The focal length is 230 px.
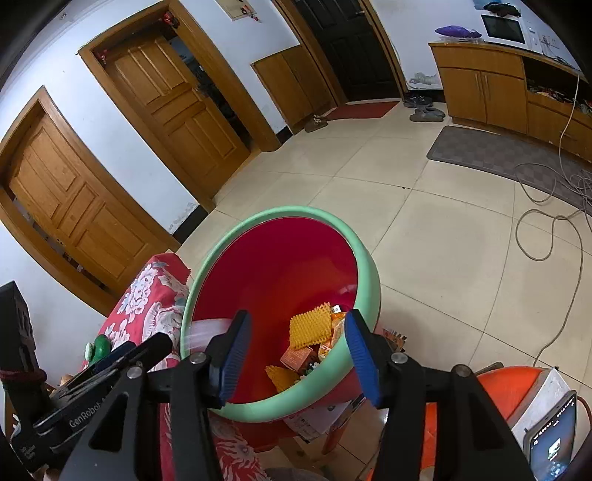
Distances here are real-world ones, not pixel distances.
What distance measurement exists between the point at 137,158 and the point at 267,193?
1065 millimetres

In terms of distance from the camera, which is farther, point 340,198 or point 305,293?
point 340,198

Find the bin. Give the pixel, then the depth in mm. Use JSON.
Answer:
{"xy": [281, 215], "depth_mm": 285}

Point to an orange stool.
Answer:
[500, 381]

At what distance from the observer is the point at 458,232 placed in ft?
2.253

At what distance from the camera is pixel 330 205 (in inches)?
44.52

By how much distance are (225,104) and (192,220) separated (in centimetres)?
148.7

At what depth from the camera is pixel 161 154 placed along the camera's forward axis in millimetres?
1404

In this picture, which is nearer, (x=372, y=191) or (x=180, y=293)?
(x=180, y=293)

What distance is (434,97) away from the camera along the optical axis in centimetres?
134.9

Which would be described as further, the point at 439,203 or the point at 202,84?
the point at 202,84

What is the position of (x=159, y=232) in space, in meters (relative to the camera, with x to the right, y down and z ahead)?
(-1.123, -0.198, 1.609)

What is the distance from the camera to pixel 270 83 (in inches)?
66.40

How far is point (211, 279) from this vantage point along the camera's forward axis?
1.008 ft

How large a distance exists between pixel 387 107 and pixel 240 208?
1.619 meters

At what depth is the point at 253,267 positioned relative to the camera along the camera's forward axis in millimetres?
334

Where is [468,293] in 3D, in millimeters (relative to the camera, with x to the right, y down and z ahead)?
(536, 114, 553)

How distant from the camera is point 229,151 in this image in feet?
6.999

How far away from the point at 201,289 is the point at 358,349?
0.257m

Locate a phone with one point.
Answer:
(553,437)

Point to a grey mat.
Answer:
[500, 155]
